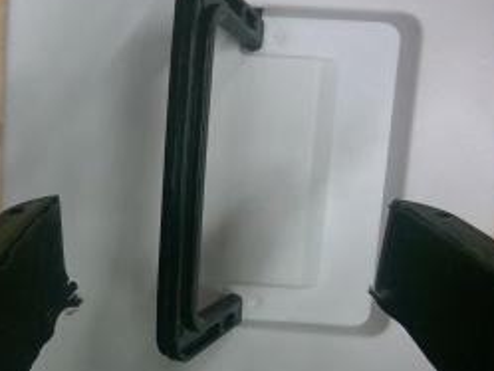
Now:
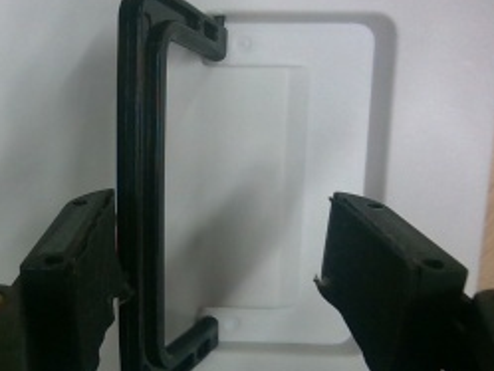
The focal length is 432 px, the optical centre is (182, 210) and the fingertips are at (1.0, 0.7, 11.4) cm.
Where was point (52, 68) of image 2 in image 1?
[98, 51]
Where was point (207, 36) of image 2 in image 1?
[248, 24]
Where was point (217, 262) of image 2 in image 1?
[243, 244]
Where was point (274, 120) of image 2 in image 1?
[304, 108]
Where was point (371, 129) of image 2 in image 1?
[394, 124]
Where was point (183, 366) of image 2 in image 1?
[211, 334]
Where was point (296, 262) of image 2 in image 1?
[319, 246]
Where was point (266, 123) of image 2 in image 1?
[297, 112]
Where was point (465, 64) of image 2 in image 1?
[484, 67]
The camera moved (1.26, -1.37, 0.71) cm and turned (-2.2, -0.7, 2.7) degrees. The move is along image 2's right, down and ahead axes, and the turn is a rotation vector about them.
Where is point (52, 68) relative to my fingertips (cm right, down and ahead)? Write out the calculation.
Same point in image 1: (98, 51)
Lens distortion: small
Corrected for the turn = (98, 51) rotated by (2.2, 0.7, -2.7) degrees = (94, 36)
Shift in x = 94 - 52 = 42 px
Pixels from centre = 94 - 182 = -88 px
Depth = (focal length · move right - pixels from centre · move ahead) / shift = (432 · 1.26 - (-88) · 0.71) / 42 = (544.32 - (-62.48)) / 42 = 606.8 / 42 = 14.4 cm
Right of the camera = (x - centre x) · depth / focal length = (52 - 182) · 14.4 / 432 = -4.3 cm
Down from the camera = (y - centre y) · depth / focal length = (68 - 210) · 14.4 / 432 = -4.7 cm
From the fingertips = (right, down, depth) - fingertips = (-4.3, -4.7, 14.4) - (1.0, 0.7, 11.4) = (-5.3, -5.4, 3.0) cm
Between the fingers? no
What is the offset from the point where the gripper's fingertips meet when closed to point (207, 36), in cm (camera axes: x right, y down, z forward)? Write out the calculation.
Same point in image 1: (248, 24)
Lens distortion: small
Corrected for the turn = (248, 24) rotated by (2.2, 0.7, -2.7) degrees = (245, 1)
Shift in x = 245 - 207 = 38 px
Pixels from centre = 245 - 182 = 63 px
Depth = (focal length · move right - pixels from centre · move ahead) / shift = (432 · 1.26 - 63 · 0.71) / 38 = (544.32 - 44.73) / 38 = 499.59 / 38 = 13.1 cm
Right of the camera = (x - centre x) · depth / focal length = (207 - 182) · 13.1 / 432 = 0.8 cm
Down from the camera = (y - centre y) · depth / focal length = (36 - 210) · 13.1 / 432 = -5.3 cm
From the fingertips = (right, down, depth) - fingertips = (0.8, -5.3, 13.1) - (1.0, 0.7, 11.4) = (-0.2, -6.0, 1.7) cm
Between the fingers? no
